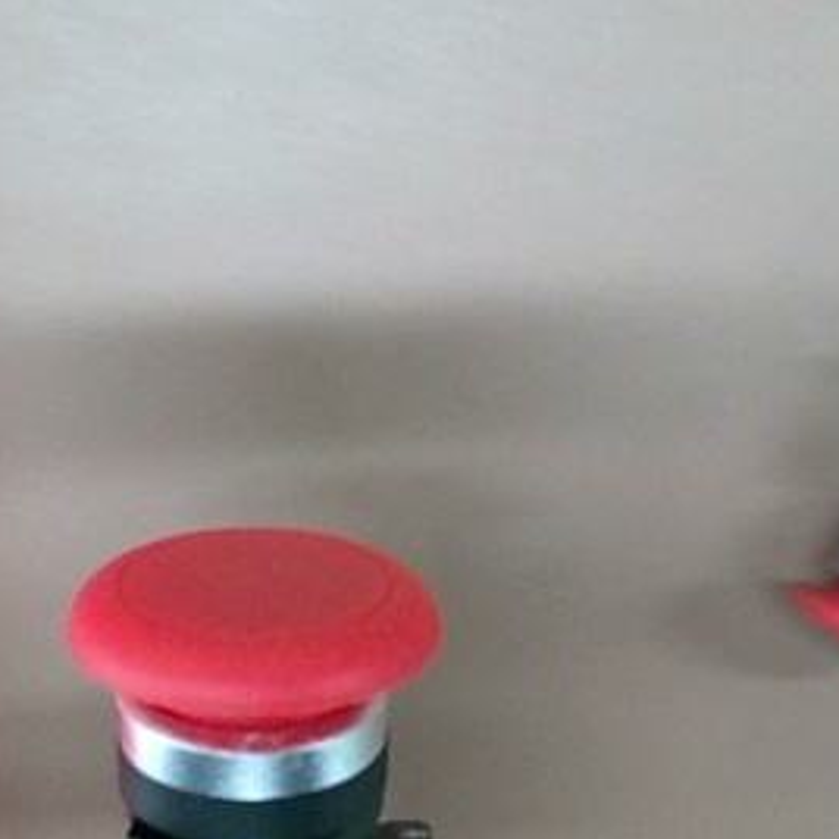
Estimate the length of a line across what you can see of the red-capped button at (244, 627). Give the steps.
True span ≈ 3.9 cm
Opposite edges: (70, 627), (439, 627)
Apparent span = 439 − 70 = 369 px
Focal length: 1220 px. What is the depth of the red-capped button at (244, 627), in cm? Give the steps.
Depth = focal length × true span ÷ apparent span = 1220 × 3.9 ÷ 369 = 12.9 cm
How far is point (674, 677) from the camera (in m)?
0.268
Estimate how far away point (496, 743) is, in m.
0.271
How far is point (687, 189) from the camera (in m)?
0.243
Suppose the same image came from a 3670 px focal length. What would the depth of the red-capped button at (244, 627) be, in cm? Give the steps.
Depth = focal length × true span ÷ apparent span = 3670 × 3.9 ÷ 369 = 38.8 cm
